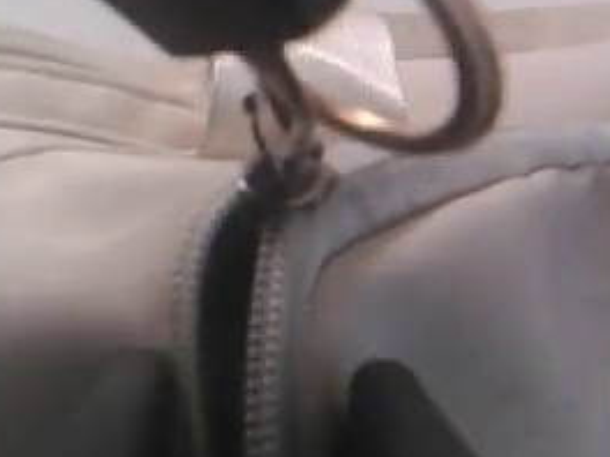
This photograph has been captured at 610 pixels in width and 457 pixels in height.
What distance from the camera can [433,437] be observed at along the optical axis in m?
0.10

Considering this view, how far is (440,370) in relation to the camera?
0.13 meters

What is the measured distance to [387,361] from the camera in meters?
0.12

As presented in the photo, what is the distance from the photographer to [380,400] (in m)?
0.11

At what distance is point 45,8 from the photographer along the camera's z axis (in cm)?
37.3

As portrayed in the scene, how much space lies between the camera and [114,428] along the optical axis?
0.322ft
